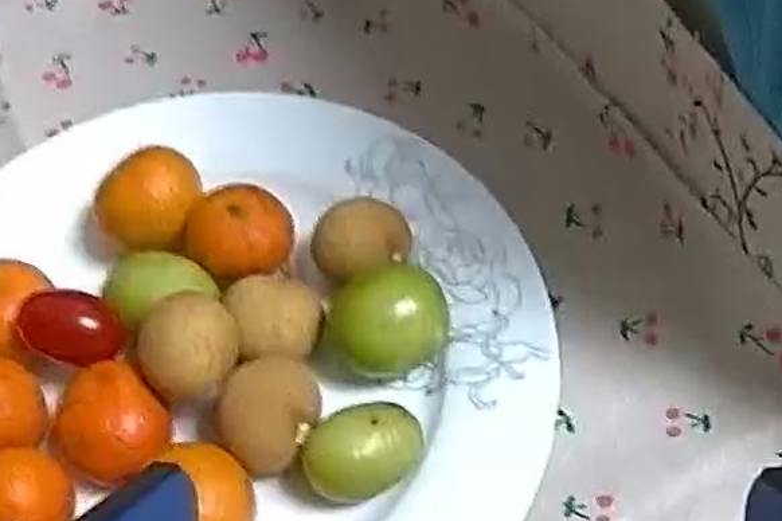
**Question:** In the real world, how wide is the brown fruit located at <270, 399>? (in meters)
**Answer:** Around 0.024 meters across.

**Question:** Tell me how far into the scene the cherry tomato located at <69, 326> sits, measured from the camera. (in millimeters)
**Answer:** Roughly 253 millimeters from the viewpoint.

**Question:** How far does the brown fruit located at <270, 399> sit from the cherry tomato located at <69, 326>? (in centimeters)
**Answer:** It comes to 6.1 centimeters.

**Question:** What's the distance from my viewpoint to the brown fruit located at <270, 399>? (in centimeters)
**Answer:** 24.6 centimeters or so.

